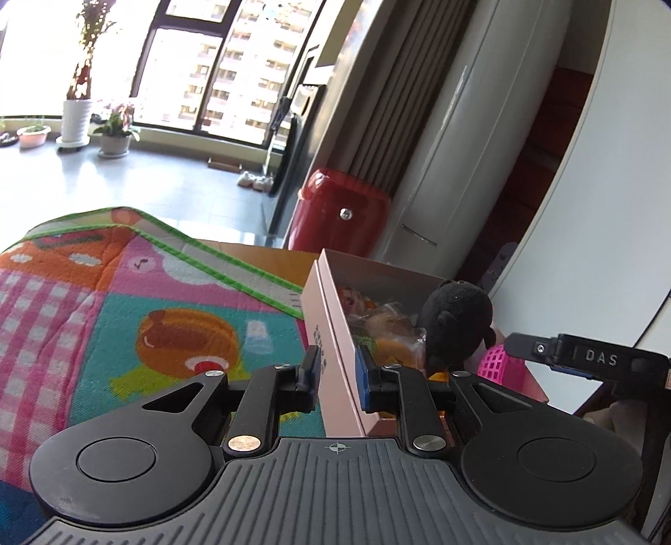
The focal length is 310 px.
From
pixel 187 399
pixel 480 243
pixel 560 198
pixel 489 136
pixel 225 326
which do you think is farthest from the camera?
pixel 480 243

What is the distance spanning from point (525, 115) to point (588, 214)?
42.4 centimetres

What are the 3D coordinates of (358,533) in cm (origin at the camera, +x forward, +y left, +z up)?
(3.7, -0.3, -4.0)

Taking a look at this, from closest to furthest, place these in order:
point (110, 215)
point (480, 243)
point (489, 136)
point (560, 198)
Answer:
point (110, 215) → point (560, 198) → point (489, 136) → point (480, 243)

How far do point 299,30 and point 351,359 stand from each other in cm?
292.4

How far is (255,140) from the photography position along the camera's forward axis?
261.5 cm

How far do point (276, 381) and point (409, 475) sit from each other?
0.051 metres

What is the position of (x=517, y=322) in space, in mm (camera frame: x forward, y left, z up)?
(763, -502, -131)

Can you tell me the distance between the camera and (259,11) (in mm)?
1896

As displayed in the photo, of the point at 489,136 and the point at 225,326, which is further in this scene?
the point at 489,136

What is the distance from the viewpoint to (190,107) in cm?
224.8

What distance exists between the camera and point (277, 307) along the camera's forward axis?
12.60 inches

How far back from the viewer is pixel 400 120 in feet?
3.247

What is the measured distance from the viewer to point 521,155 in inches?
40.03

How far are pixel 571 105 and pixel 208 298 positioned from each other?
133.0cm

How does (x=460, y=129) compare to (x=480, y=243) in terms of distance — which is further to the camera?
(x=480, y=243)

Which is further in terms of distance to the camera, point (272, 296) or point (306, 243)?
point (306, 243)

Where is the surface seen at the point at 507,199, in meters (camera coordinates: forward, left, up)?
(1.038, -0.645, 0.288)

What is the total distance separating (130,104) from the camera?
6.019ft

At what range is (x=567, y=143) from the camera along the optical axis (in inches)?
33.05

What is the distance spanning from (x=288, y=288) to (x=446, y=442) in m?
0.310

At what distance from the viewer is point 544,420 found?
0.195ft

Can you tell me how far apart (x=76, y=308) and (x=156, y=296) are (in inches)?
3.23
